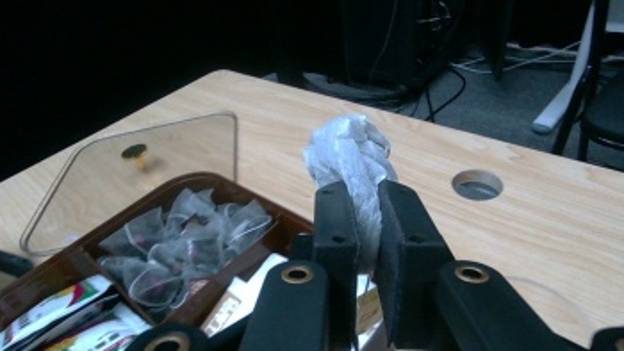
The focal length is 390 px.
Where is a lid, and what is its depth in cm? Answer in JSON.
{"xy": [156, 164], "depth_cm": 52.0}
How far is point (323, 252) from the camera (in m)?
0.077
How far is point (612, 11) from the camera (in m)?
1.471
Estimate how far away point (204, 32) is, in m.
1.389
